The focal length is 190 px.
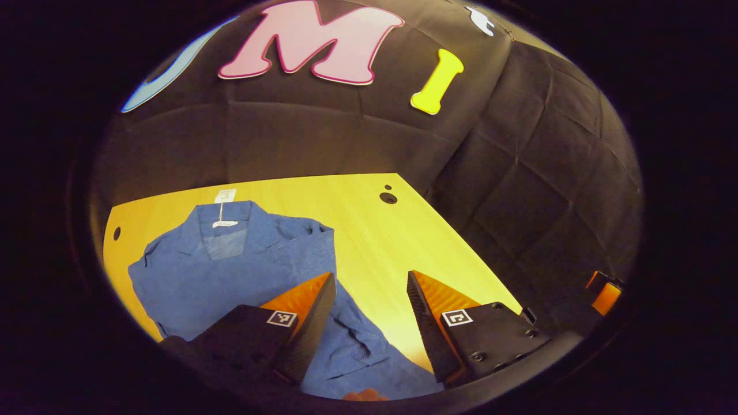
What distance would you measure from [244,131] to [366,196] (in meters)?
0.374

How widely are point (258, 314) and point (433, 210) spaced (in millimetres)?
579

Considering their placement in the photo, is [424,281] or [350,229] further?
[350,229]

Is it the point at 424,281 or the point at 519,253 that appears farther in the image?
the point at 519,253

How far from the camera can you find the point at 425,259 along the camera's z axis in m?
0.392

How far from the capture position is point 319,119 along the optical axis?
0.370 m

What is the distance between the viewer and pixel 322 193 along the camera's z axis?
18.16 inches

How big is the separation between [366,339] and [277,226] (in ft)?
0.927

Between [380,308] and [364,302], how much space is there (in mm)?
29

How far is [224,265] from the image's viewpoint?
226 mm

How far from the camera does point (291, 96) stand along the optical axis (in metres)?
0.288

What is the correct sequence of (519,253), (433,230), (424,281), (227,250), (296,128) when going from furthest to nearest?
(519,253) → (433,230) → (296,128) → (227,250) → (424,281)

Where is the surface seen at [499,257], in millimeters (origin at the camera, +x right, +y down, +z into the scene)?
(686, 273, 771)

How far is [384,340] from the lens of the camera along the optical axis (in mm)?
208

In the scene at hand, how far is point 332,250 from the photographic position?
32.2 centimetres

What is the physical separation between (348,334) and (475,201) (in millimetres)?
790

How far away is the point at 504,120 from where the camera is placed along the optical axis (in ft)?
1.687

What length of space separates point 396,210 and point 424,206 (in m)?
0.123

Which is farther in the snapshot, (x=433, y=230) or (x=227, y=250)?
(x=433, y=230)

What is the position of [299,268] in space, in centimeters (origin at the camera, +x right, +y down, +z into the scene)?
(-11.4, 10.3, 27.2)

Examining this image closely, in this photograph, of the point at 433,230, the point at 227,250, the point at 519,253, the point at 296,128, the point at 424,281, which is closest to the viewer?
the point at 424,281

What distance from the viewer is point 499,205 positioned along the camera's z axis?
27.20 inches

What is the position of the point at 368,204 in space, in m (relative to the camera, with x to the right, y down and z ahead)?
(-0.003, -0.025, 0.489)
